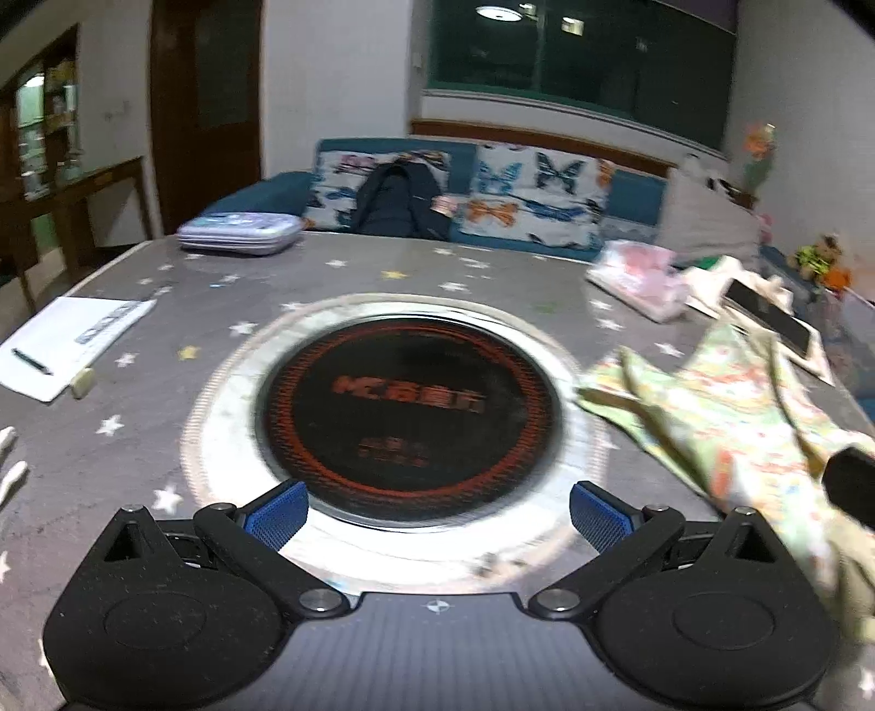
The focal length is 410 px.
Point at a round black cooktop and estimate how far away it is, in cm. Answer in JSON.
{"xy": [411, 420], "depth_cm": 28.4}
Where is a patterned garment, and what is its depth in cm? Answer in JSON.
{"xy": [733, 423], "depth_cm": 25.9}
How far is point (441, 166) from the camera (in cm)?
159.6
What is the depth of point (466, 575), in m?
0.192
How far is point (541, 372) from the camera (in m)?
0.340
